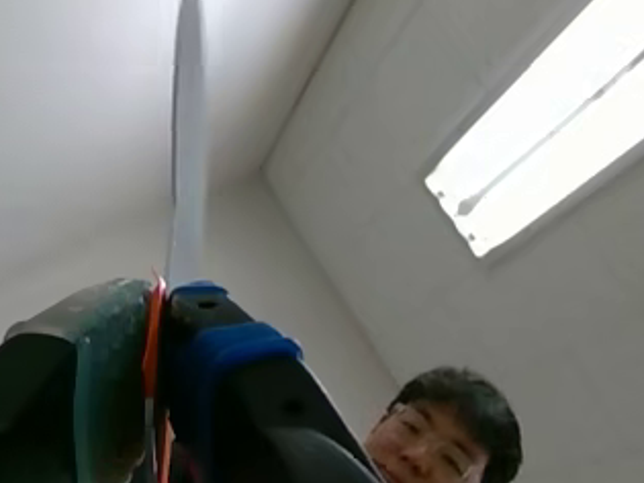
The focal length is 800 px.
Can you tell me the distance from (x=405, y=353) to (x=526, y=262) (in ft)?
2.470

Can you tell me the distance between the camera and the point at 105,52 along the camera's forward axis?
1.676m

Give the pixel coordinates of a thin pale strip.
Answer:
[185, 111]

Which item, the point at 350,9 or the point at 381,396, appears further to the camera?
the point at 381,396

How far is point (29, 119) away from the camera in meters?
1.735

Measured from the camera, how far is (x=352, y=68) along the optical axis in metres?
2.185

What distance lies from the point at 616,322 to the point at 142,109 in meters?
1.225

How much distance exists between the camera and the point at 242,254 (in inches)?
109.45

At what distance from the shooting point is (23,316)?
8.138ft

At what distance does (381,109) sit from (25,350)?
2.115m

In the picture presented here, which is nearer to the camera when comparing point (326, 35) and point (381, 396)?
point (326, 35)

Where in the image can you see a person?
[452, 393]

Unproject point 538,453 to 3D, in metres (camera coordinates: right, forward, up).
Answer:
(0.616, 2.333, -0.608)

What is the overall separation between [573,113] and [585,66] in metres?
0.105

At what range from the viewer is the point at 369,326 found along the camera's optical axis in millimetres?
2773

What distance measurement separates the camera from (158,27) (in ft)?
5.613

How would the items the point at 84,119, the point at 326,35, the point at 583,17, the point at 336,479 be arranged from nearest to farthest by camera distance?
the point at 336,479
the point at 583,17
the point at 84,119
the point at 326,35

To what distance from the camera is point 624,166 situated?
164.9cm

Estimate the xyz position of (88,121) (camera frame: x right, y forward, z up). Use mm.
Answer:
(-558, 1888, 287)
